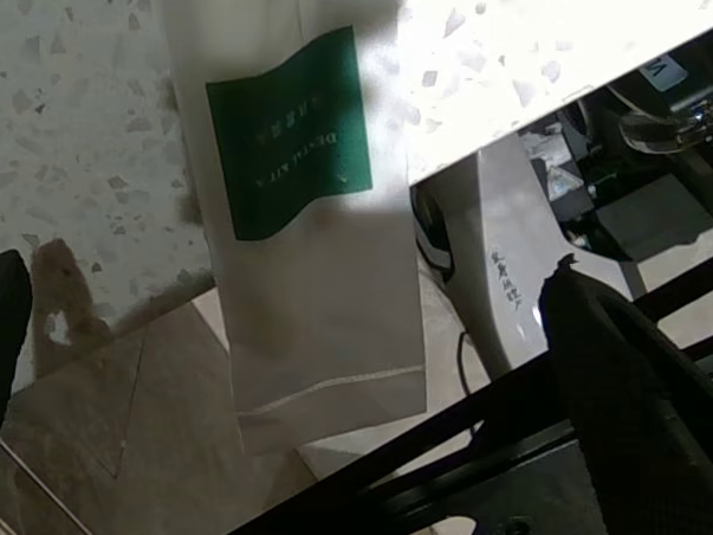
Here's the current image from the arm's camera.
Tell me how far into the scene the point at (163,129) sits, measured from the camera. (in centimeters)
13.1 centimetres
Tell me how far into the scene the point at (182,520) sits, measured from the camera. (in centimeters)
79.4 centimetres
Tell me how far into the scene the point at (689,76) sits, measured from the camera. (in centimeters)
28.7 centimetres
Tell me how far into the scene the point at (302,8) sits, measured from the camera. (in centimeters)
12.6 centimetres
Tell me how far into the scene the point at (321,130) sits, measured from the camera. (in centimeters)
13.3 centimetres
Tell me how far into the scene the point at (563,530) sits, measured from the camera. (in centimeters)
21.4 centimetres
